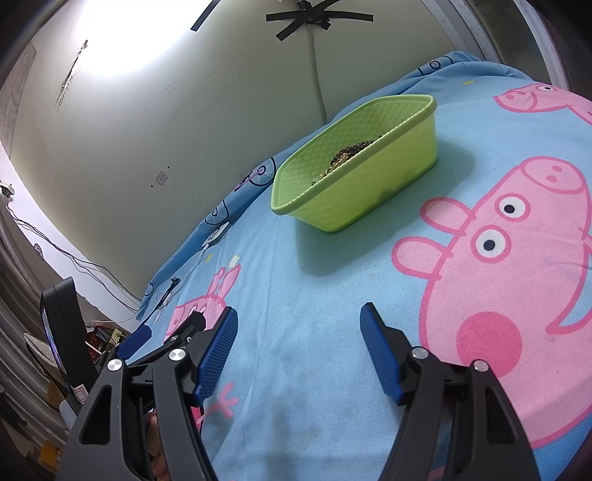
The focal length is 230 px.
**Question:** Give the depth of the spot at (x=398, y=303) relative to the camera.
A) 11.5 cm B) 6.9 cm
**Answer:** A

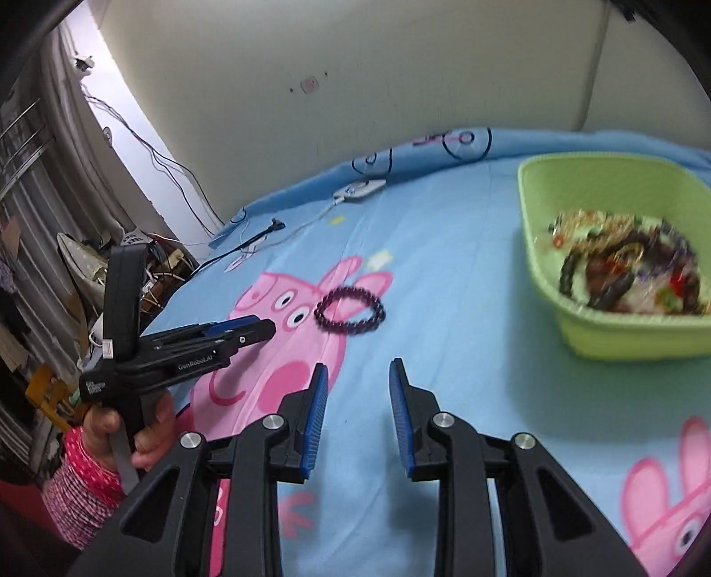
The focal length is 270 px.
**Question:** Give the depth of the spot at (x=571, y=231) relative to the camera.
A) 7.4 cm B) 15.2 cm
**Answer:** B

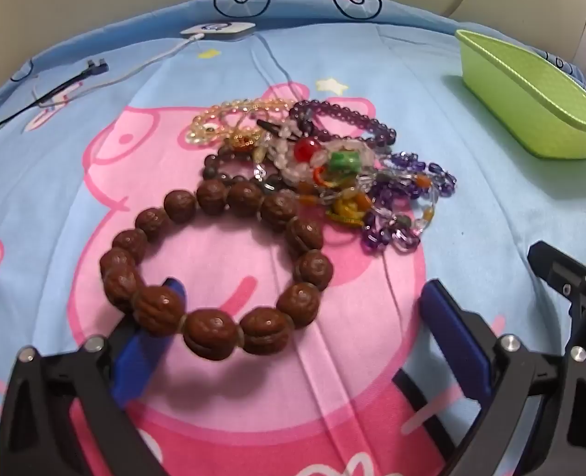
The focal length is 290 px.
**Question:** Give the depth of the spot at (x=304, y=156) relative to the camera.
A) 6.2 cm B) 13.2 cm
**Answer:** B

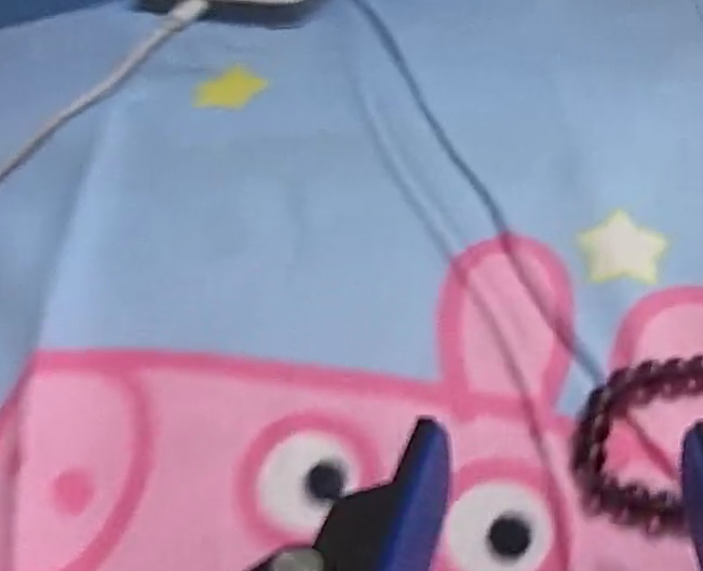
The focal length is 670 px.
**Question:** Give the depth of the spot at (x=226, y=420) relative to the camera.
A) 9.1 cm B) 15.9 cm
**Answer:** B

